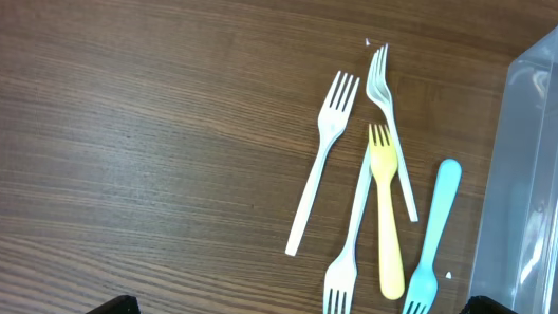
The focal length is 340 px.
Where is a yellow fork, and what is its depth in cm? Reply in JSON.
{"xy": [382, 147], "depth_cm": 31.5}
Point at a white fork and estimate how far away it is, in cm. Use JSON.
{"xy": [334, 114], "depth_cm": 31.7}
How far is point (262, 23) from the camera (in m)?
0.326
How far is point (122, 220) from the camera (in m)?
0.293
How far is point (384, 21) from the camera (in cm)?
33.6
